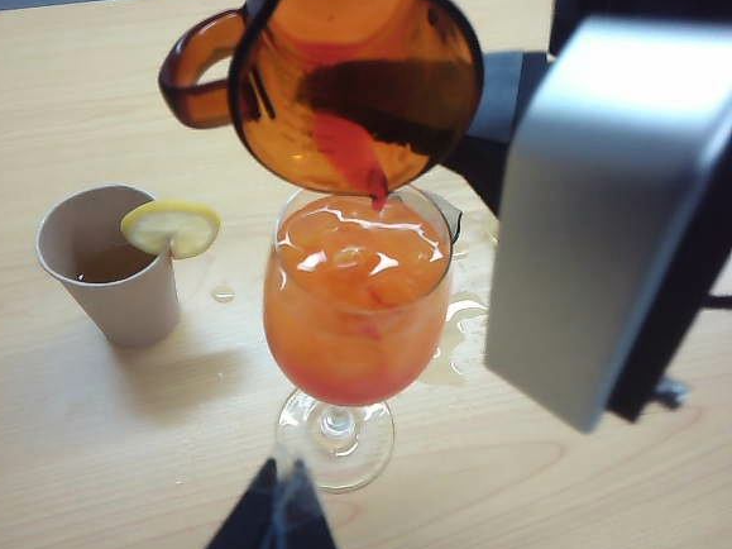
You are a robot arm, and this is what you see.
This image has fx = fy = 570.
[INFO] L/R of the cup @ <353, 67> w.r.t. gripper: Right
[INFO] fingertips → the goblet @ <353, 290>: 11.0 centimeters
[INFO] forward gap from the fingertips along the approach axis to the lemon slice @ <172, 223>: 22.5 centimeters
[INFO] the lemon slice @ <172, 223> horizontal side vs hand: Left
[INFO] end effector approach offset of the cup @ <353, 67>: 8.4 centimeters
